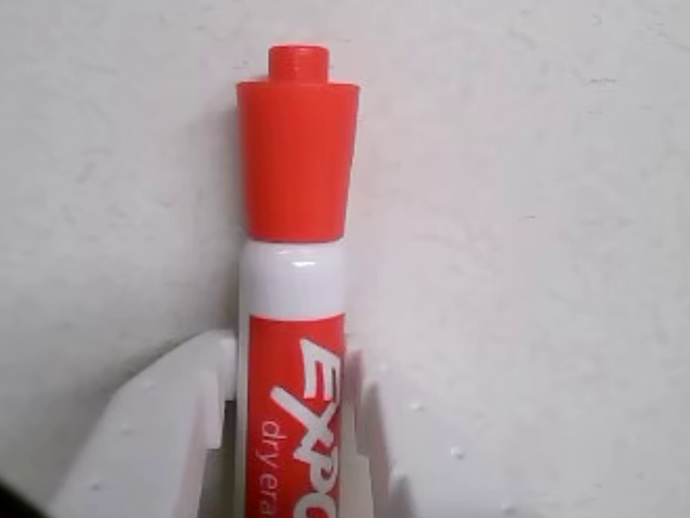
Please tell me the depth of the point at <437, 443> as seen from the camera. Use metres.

The point at <437, 443> sits about 0.103 metres away.

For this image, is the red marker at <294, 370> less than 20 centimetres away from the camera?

yes

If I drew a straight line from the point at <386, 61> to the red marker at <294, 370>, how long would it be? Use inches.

roughly 2.1 inches

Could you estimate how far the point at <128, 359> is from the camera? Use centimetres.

Roughly 12.9 centimetres.

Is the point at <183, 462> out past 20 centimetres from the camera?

no

